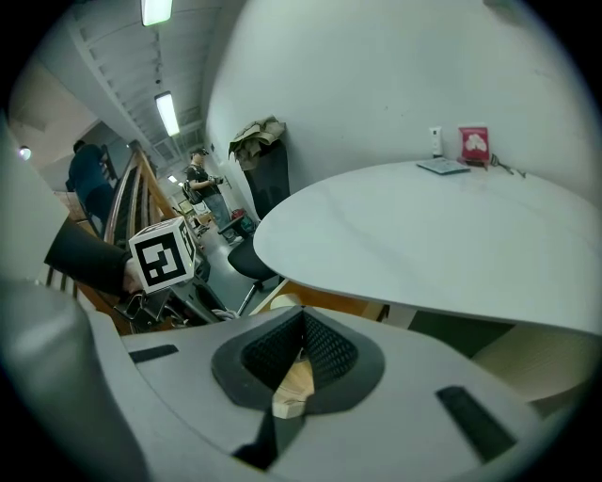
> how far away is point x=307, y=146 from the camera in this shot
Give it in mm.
759
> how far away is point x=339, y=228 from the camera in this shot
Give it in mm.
232
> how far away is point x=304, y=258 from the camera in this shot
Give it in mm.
200
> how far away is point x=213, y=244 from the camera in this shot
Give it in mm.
2744
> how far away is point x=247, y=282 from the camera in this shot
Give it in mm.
1381
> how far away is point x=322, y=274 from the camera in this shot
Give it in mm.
164
